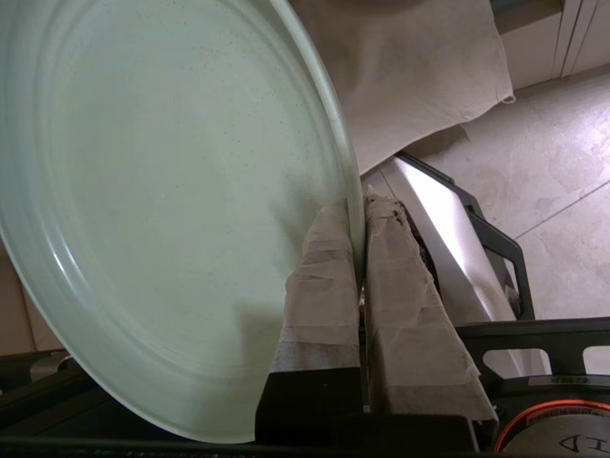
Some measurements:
depth to the spot at pixel [539, 296] (cm):
83.1
the spot at pixel [557, 206] to the spot at pixel [482, 56] straight line (cm):
48.1
the spot at pixel [584, 133] depth (cm):
75.6
the spot at pixel [557, 206] depth value (cm):
79.6
spatial distance the spot at pixel [344, 67] to the spot at pixel [548, 73] (cm):
43.2
